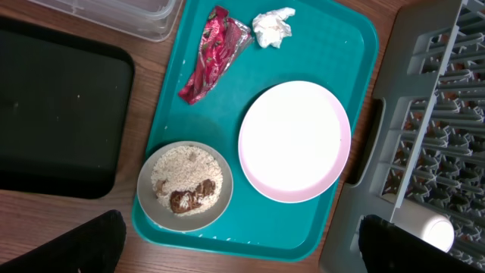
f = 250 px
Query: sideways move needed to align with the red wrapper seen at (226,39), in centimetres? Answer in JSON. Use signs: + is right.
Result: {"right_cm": -2.3}
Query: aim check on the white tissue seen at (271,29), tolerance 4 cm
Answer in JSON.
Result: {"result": false}
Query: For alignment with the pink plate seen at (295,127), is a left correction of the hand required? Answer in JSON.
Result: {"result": false}
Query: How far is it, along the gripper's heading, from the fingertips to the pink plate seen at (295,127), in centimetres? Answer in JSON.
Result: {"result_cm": 28.4}
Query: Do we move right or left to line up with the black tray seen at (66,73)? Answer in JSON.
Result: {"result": "left"}
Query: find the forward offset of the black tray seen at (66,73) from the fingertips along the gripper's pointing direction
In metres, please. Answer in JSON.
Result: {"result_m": 0.238}
